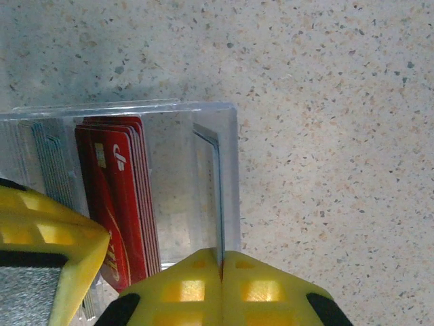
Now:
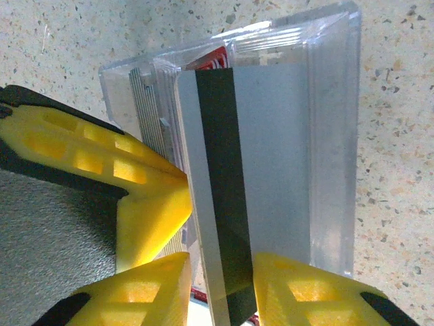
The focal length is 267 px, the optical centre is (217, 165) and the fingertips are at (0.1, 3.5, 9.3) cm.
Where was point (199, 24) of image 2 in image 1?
[86, 68]
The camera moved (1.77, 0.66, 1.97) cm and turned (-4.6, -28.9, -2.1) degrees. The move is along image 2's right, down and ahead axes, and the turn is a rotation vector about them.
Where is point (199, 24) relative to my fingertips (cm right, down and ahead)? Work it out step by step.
Same point in image 1: (86, 68)
Lens distortion: small
Corrected for the turn = (86, 68) rotated by (4.6, 28.9, 2.1) degrees = (232, 52)
Disparity in x = 232 - 199 = 33 px
Pixels from centre = 232 - 217 = 15 px
Depth = (focal length × move right - pixels from centre × move ahead) / disparity = (267 × 1.77 - 15 × 1.97) / 33 = (472.59 - 29.55) / 33 = 443.04 / 33 = 13.4 cm
Right of the camera ≈ -1.0 cm
Down from the camera ≈ -7.2 cm
Offset = (right, down, depth) - fingertips = (-1.0, -7.2, 13.4) - (0.1, 3.5, 9.3) = (-1.1, -10.7, 4.1) cm
Is that point where the fingertips would close? no
